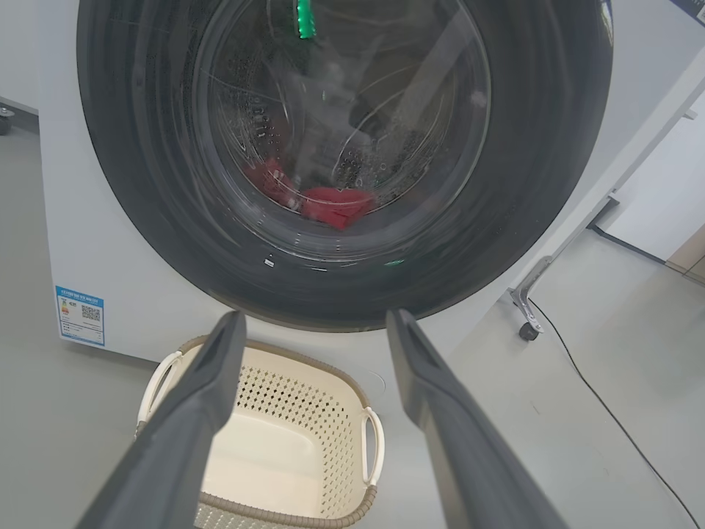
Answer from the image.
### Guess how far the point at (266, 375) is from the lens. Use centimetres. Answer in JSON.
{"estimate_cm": 52.6}

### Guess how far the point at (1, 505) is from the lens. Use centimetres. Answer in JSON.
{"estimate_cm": 29.7}

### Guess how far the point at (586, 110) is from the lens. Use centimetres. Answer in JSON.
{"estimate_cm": 33.3}

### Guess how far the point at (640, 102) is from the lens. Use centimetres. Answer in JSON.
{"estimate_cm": 37.6}

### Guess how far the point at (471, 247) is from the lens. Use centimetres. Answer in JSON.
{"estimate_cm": 40.7}

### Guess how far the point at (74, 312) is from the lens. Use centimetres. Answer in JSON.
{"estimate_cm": 47.0}

